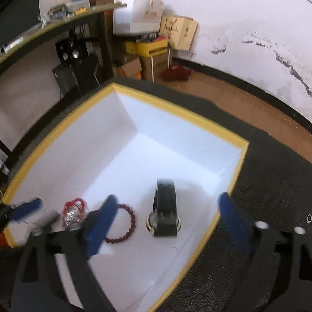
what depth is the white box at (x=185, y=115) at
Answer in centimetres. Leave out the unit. 18.6
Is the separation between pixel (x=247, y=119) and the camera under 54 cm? no
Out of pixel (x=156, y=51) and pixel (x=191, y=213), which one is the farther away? pixel (x=156, y=51)
